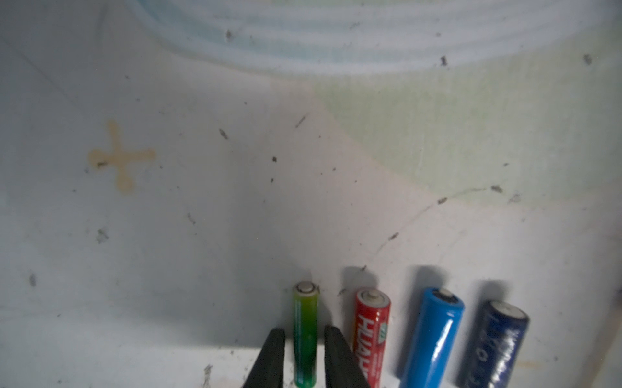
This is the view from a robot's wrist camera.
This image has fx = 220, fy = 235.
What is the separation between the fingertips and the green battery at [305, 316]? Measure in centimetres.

1.4 cm

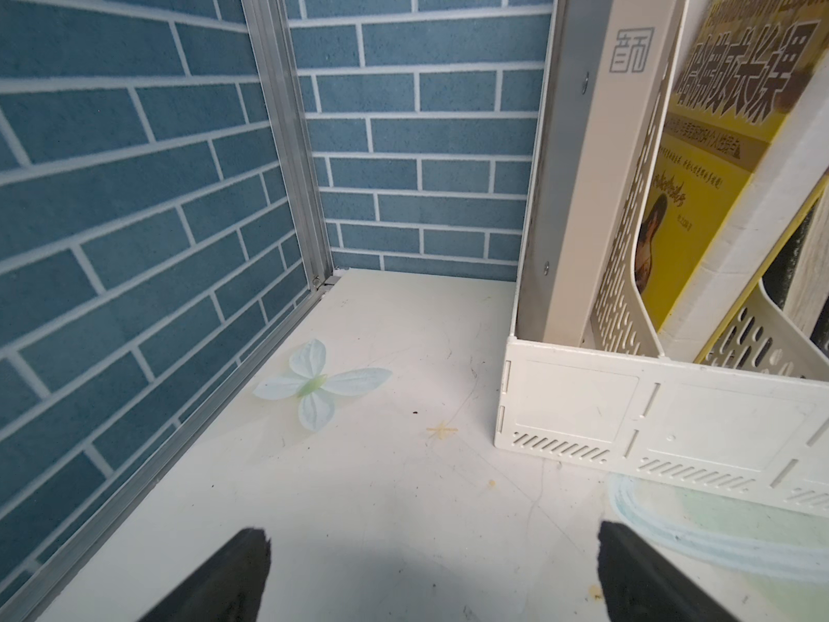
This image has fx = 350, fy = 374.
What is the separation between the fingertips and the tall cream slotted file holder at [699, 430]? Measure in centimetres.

18.6 cm

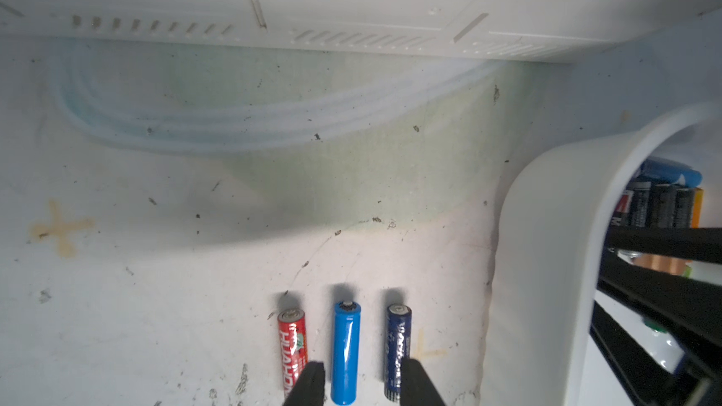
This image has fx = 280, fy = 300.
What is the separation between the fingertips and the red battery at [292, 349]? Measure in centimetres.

5.6 cm

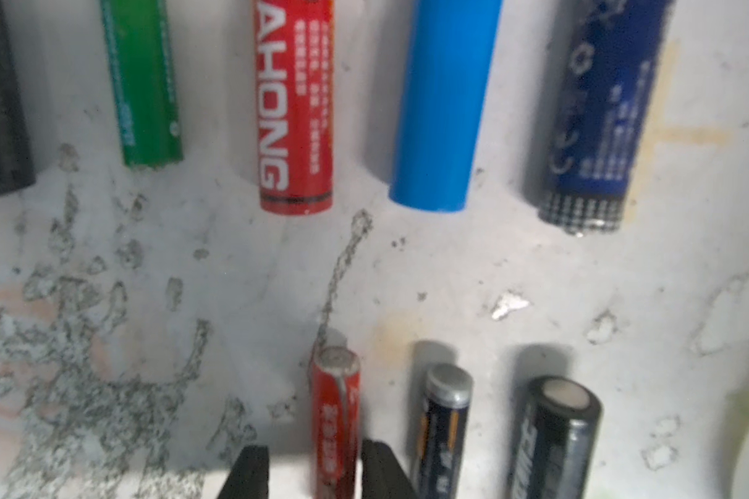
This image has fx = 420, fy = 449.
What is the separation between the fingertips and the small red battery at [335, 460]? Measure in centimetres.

0.8 cm

